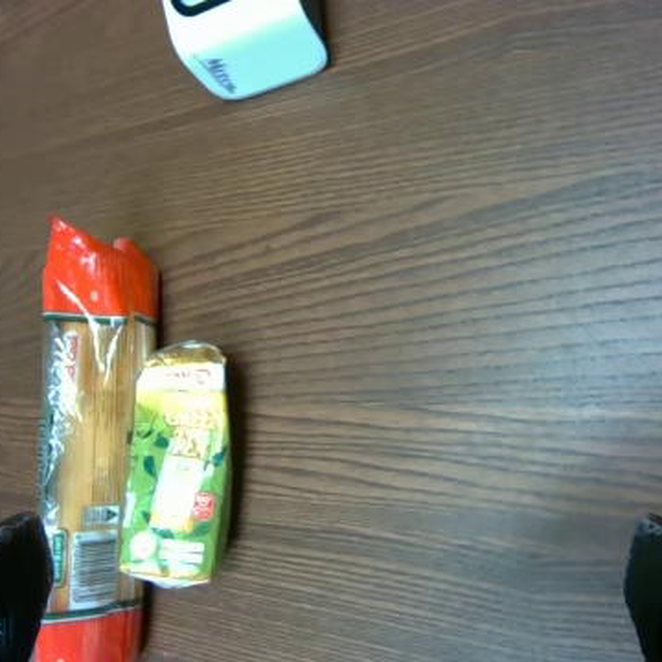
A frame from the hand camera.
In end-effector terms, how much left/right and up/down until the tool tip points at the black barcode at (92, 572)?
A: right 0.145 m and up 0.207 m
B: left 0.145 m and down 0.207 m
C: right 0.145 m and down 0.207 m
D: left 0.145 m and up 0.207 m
B
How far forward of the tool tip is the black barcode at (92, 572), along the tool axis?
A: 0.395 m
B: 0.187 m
B
